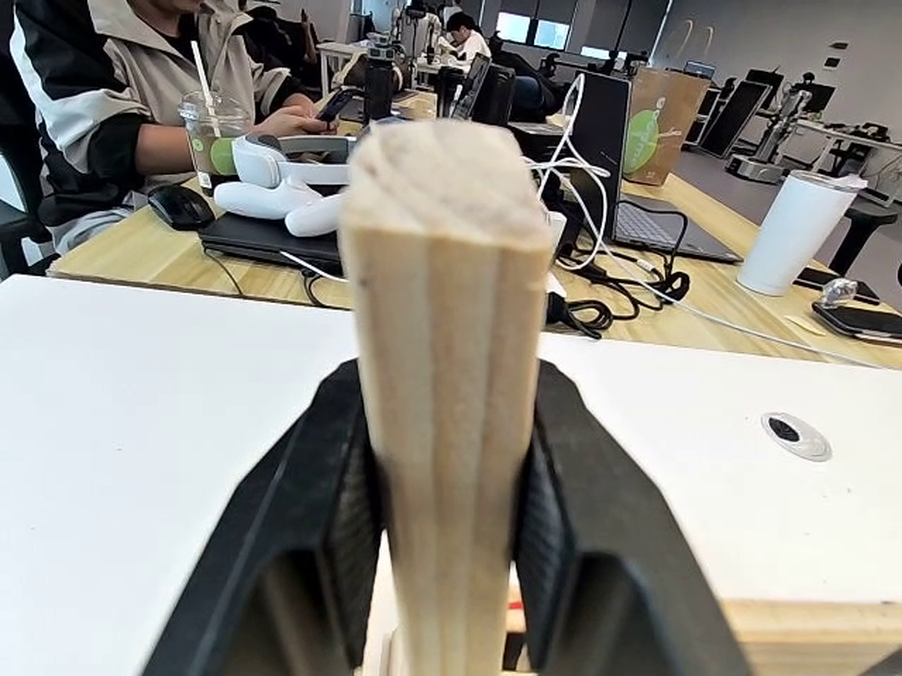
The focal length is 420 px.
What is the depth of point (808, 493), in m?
0.338
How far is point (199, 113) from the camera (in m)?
0.601
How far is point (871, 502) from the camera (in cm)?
34.0
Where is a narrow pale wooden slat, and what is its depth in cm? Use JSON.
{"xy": [446, 264], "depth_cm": 5.2}
